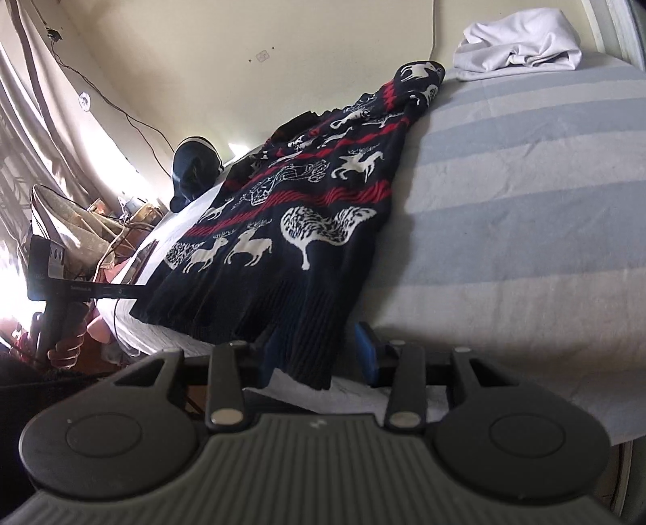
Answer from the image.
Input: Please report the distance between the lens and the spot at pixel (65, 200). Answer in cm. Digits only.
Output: 72.7
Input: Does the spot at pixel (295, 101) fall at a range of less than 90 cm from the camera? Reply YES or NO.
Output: YES
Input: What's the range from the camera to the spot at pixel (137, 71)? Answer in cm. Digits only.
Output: 70.9
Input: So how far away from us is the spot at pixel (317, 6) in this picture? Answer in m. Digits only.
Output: 0.473
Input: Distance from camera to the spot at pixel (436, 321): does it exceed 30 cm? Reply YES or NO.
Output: NO
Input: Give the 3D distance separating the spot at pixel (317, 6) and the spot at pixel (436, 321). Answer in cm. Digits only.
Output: 66.7
